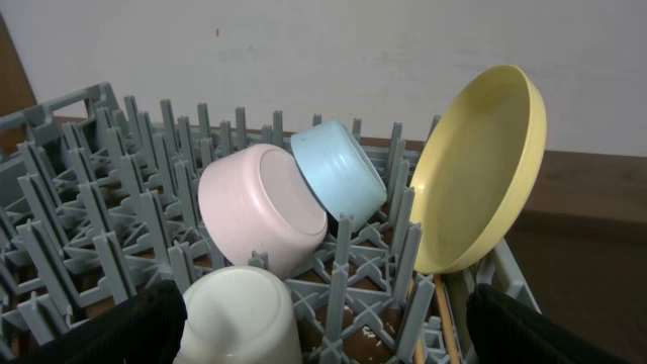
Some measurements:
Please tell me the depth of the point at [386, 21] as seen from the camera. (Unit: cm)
51.9 cm
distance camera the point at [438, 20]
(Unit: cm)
51.5 cm
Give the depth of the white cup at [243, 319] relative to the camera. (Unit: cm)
15.0 cm
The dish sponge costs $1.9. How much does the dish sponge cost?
$1.9
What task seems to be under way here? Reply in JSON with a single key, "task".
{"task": "loading or unloading a dish rack"}
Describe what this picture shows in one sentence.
A gray dish rack with upright prongs holds a yellow dish along with pink, light blue and white cups or bowls, with dark gripper fingers at the bottom edges of the view.
